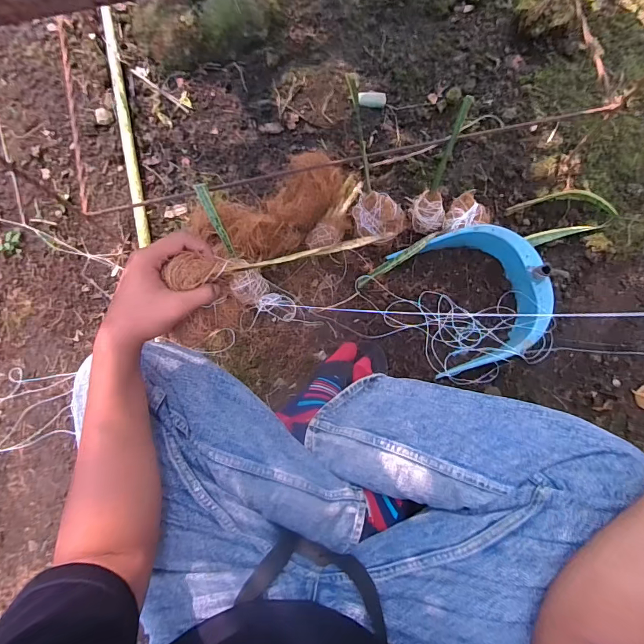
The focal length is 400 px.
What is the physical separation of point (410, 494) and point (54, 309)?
726 mm

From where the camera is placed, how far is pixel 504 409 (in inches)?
21.30

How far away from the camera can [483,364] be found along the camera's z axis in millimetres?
704

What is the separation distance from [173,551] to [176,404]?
168 mm

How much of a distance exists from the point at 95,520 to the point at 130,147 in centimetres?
70.1

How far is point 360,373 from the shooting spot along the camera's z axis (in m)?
0.692

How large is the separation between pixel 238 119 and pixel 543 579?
36.08 inches

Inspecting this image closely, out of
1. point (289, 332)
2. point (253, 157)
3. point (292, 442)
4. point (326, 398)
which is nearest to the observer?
point (292, 442)

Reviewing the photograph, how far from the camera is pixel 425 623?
44.9cm

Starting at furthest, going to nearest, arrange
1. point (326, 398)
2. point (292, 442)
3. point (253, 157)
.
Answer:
1. point (253, 157)
2. point (326, 398)
3. point (292, 442)

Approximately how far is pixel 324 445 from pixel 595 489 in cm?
32.3

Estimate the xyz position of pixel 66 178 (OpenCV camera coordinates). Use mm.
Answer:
(-535, -301, 832)

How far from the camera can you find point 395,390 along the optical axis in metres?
0.639

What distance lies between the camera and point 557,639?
0.359 m

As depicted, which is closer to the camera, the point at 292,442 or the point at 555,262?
the point at 292,442

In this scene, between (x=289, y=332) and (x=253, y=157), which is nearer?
(x=289, y=332)

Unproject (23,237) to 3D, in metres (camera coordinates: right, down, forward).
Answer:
(-0.595, -0.169, 0.790)

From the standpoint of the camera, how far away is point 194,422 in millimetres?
492

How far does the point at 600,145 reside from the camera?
81.1 centimetres

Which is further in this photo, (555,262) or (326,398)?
(555,262)

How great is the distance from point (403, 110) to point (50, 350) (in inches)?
33.26

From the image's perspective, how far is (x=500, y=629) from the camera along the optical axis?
0.436 meters

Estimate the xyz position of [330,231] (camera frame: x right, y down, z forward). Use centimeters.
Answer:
(1.6, -16.7, 73.7)
